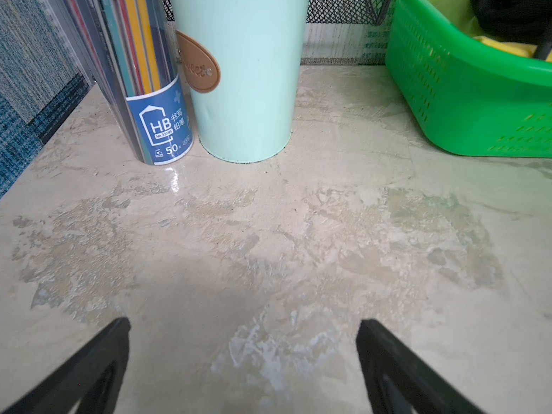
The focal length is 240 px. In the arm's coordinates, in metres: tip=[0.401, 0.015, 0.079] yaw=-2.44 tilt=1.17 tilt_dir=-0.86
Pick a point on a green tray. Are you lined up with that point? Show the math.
Green tray: pixel (494, 104)
Going straight down, the gripper lands at: (254, 358)
Error right in the picture ≈ 0.191 m
Error up in the picture ≈ 0.148 m
Picture right, in the arm's axes = (cos(yaw), sin(yaw)) = (cos(-2.44), sin(-2.44)) = (-0.764, -0.645)
Picture up, in the arm's axes = (-sin(yaw), cos(yaw)) = (0.645, -0.764)
Move = error right × picture right + error up × picture up = 0.191 × (-0.764, -0.645) + 0.148 × (0.645, -0.764) = (-0.050, -0.236) m
Goal = tip + move = (0.401, 0.015) + (-0.050, -0.236) = (0.351, -0.221) m
Distance to move = √((-0.050)² + (-0.236)²) = 0.241 m
Lined up (within 0.02 m)? 0.241 ≥ 0.02, so no
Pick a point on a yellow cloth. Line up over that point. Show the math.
Yellow cloth: pixel (525, 48)
Going straight down, the gripper lands at: (254, 358)
Error right in the picture ≈ 0.191 m
Error up in the picture ≈ 0.157 m
Picture right, in the arm's axes = (cos(yaw), sin(yaw)) = (cos(-2.44), sin(-2.44)) = (-0.764, -0.645)
Picture up, in the arm's axes = (-sin(yaw), cos(yaw)) = (0.645, -0.764)
Move = error right × picture right + error up × picture up = 0.191 × (-0.764, -0.645) + 0.157 × (0.645, -0.764) = (-0.045, -0.243) m
Goal = tip + move = (0.401, 0.015) + (-0.045, -0.243) = (0.356, -0.228) m
Distance to move = √((-0.045)² + (-0.243)²) = 0.247 m
Lined up before the move (within 0.02 m)? 0.247 ≥ 0.02, so no
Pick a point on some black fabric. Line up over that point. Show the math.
Black fabric: pixel (513, 14)
Going straight down, the gripper lands at: (254, 358)
Error right in the picture ≈ 0.198 m
Error up in the picture ≈ 0.190 m
Picture right, in the arm's axes = (cos(yaw), sin(yaw)) = (cos(-2.44), sin(-2.44)) = (-0.764, -0.645)
Picture up, in the arm's axes = (-sin(yaw), cos(yaw)) = (0.645, -0.764)
Move = error right × picture right + error up × picture up = 0.198 × (-0.764, -0.645) + 0.190 × (0.645, -0.764) = (-0.029, -0.273) m
Goal = tip + move = (0.401, 0.015) + (-0.029, -0.273) = (0.372, -0.258) m
Distance to move = √((-0.029)² + (-0.273)²) = 0.275 m
Lined up before the move (within 0.02 m)? 0.275 ≥ 0.02, so no
